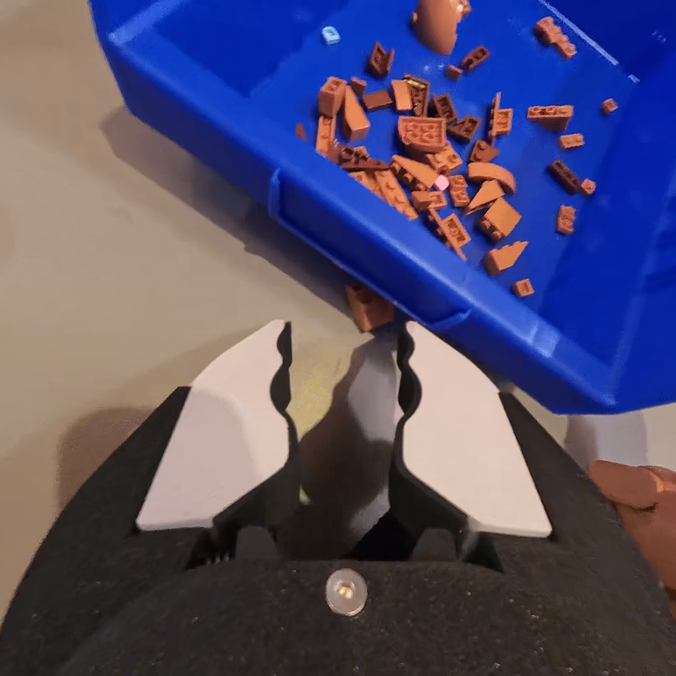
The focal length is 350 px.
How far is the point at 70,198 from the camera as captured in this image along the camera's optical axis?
0.14 metres

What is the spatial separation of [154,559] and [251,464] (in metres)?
0.02

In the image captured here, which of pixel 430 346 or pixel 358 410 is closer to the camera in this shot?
pixel 430 346

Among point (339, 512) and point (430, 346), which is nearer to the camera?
point (430, 346)

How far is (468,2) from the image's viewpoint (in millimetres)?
222

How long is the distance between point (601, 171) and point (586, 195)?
0.02m

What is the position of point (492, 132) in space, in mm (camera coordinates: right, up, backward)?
(87, 115, -197)

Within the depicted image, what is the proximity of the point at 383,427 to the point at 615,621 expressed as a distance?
0.10 meters

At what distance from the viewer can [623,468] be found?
144 millimetres

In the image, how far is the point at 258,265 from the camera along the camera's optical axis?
156 millimetres

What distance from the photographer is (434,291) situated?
0.12m

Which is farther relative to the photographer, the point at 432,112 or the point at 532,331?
the point at 432,112

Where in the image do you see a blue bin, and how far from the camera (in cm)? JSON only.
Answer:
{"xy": [381, 264], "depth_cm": 12.2}

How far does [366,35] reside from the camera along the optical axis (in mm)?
201

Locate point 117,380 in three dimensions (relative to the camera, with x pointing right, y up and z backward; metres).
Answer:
(-0.081, -0.016, -0.132)

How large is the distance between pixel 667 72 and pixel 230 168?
0.29 m

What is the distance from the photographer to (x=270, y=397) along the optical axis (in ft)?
0.30

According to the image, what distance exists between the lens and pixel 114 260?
5.60 inches
